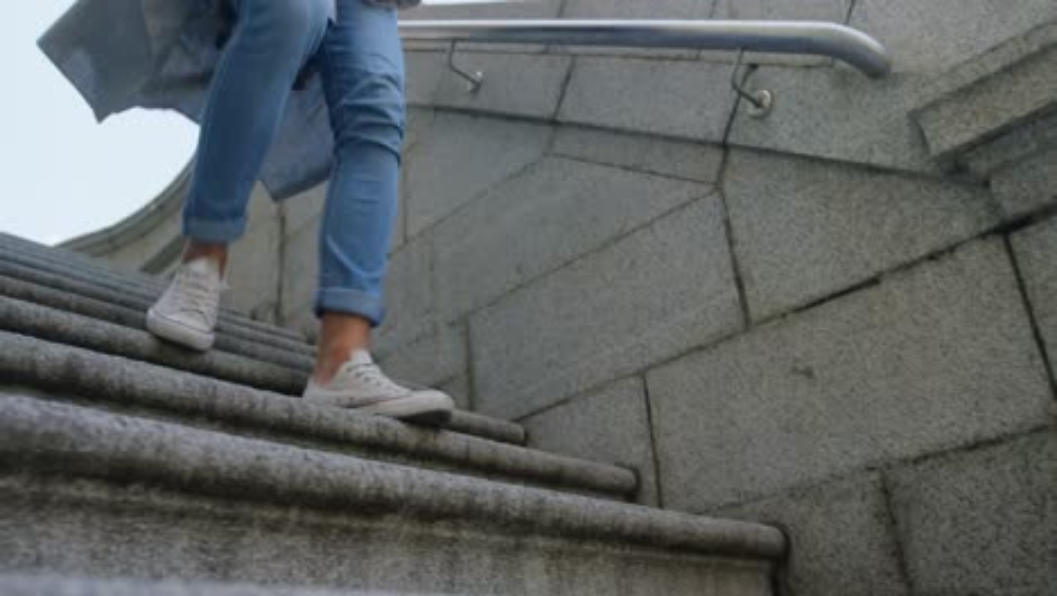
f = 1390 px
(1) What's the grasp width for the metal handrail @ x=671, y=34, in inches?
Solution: Roughly 2.1 in.
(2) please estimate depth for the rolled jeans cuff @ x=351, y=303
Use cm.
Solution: 260.6 cm from the camera.
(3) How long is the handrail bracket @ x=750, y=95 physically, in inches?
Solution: It's 5.0 in long.
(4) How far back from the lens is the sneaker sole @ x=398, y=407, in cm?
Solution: It's 254.1 cm away.
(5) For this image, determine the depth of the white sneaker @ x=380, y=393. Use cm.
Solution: Maybe 254.2 cm.
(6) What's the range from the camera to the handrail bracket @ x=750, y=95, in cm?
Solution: Looks like 289.5 cm.
